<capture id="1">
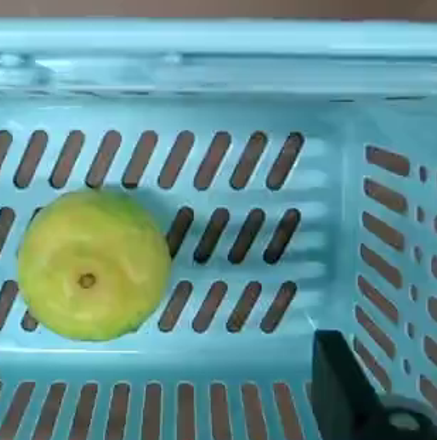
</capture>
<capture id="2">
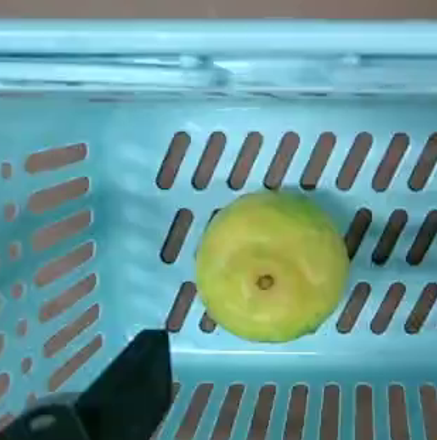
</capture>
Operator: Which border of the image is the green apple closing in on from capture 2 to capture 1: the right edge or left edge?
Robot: left edge
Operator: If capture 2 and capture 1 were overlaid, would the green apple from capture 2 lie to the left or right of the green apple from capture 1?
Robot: right
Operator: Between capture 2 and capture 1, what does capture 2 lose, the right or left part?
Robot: right
